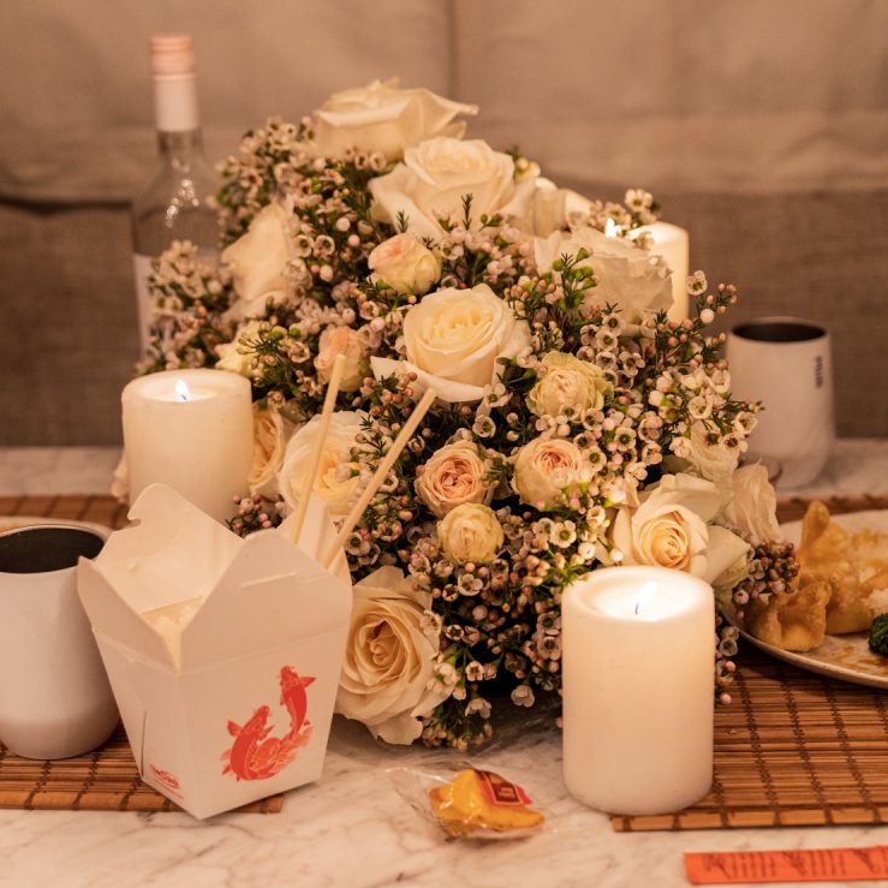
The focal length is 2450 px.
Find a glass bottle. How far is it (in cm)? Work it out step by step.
Pixel: (173, 176)
Opposite edges: (144, 344), (185, 35)
Span in the image = √((185 − 144)² + (344 − 35)²) = 312 px
Actual span ≈ 21.4 cm
Depth = focal length × actual span / span in the image = 2450 × 21.4 / 312 = 168.0 cm
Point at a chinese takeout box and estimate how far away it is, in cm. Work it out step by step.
Pixel: (220, 649)
Opposite edges: (167, 487), (260, 796)
Span in the image = √((260 − 167)² + (796 − 487)²) = 323 px
Actual span ≈ 16.1 cm
Depth = focal length × actual span / span in the image = 2450 × 16.1 / 323 = 122.1 cm
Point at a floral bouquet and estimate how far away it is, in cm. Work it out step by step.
Pixel: (470, 395)
Opposite edges: (263, 130), (725, 701)
Span in the image = √((725 − 263)² + (701 − 130)²) = 734 px
Actual span ≈ 39.4 cm
Depth = focal length × actual span / span in the image = 2450 × 39.4 / 734 = 131.5 cm
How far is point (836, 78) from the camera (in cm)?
213.4
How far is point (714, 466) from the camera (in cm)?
130.7
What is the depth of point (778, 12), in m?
2.113
